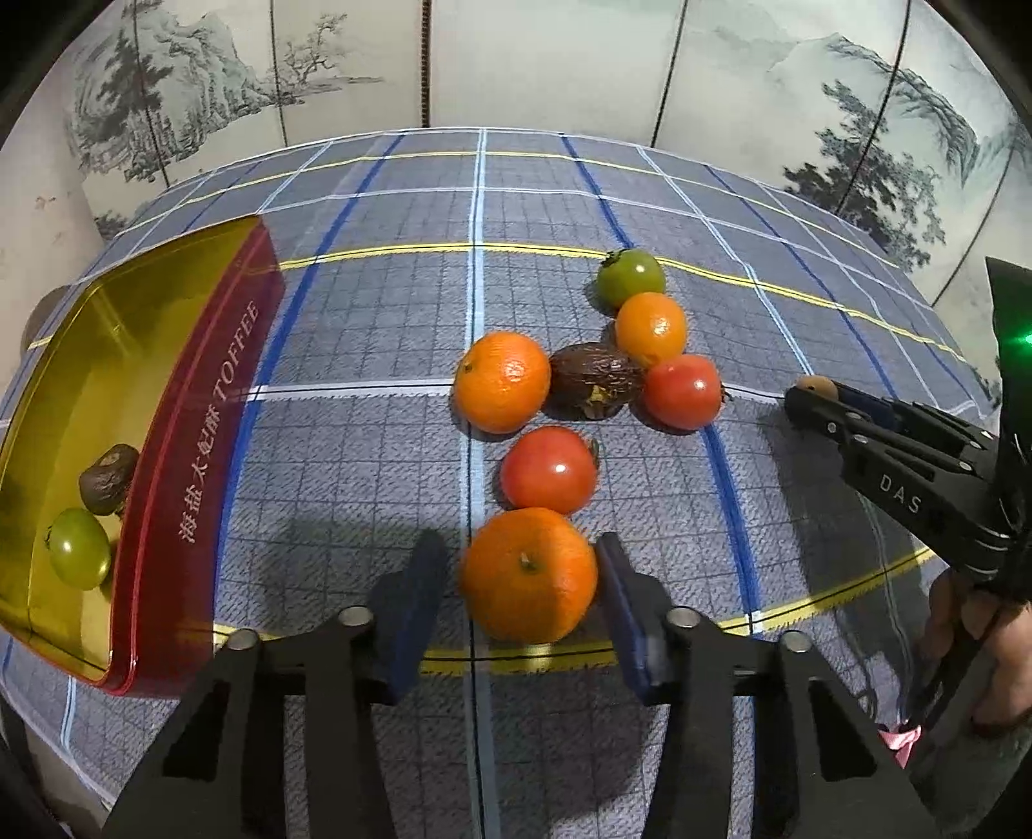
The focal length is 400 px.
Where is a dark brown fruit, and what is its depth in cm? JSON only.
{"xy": [596, 380], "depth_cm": 14.0}
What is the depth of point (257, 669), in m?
0.055
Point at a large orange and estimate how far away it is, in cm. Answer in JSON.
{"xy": [528, 575], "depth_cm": 9.7}
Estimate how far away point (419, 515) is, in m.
0.136
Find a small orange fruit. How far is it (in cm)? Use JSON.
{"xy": [650, 321], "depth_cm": 16.0}
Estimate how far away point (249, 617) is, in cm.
10.7
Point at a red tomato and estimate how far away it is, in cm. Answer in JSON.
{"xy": [549, 467], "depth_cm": 12.2}
